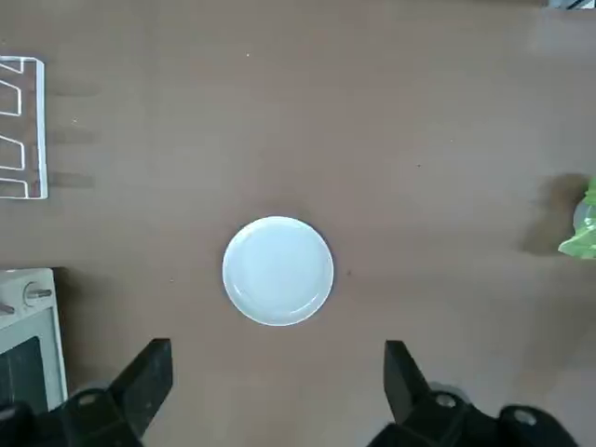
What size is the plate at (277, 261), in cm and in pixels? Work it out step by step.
True span: about 18.6 cm
Edges: (277, 216), (277, 325)
Span in the image = 325 - 216 = 109 px
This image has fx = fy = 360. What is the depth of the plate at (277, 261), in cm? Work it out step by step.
Depth = focal length * true span / span in the image = 360 * 18.6 / 109 = 61.4 cm
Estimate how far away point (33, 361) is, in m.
0.550
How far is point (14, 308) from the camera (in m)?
0.507
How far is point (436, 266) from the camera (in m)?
0.622
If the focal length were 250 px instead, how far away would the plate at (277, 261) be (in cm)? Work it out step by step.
Depth = focal length * true span / span in the image = 250 * 18.6 / 109 = 42.7 cm
